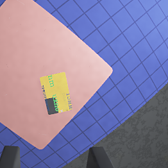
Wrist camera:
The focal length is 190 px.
Compute the depth of the surface at column 85, row 143 in camera coordinates.
a: 0.754 meters b: 0.433 meters
-> b
Compute the depth of the card at column 56, row 93 in camera coordinates.
a: 0.273 meters b: 0.193 meters c: 0.387 meters
-> c
Compute the depth of the surface at column 146, row 164 in camera coordinates.
a: 0.911 meters b: 1.409 meters
-> b
Compute the depth of the surface at column 53, row 127 in camera coordinates.
a: 0.815 meters b: 0.405 meters
-> b
Compute the depth of the surface at column 140, row 151 in camera coordinates.
a: 6.098 meters b: 0.640 meters c: 2.876 meters d: 1.357 meters
-> d
